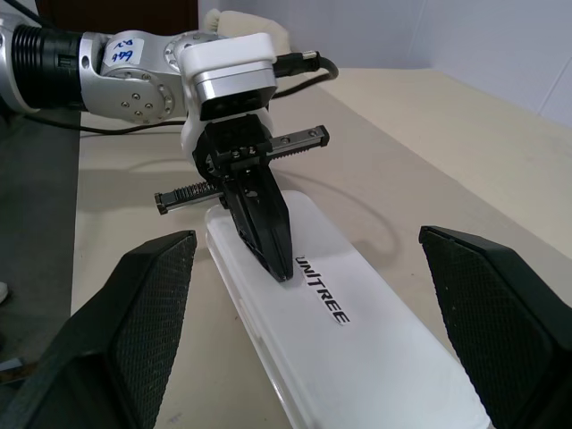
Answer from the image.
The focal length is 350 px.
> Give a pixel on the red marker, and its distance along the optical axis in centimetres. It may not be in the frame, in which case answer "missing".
missing
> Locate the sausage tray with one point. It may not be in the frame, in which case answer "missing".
missing
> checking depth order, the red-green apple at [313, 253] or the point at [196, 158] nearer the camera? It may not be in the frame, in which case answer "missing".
missing
